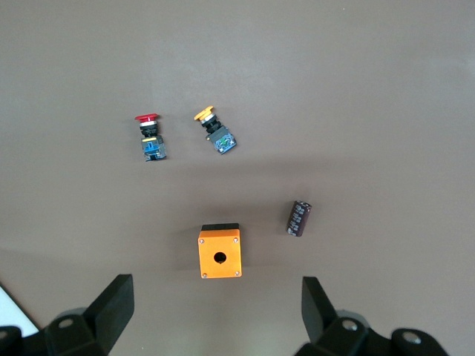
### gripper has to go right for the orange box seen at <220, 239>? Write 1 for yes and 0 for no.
0

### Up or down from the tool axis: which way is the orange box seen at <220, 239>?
Down.

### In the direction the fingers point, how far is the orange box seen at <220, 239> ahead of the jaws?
0.326 m.

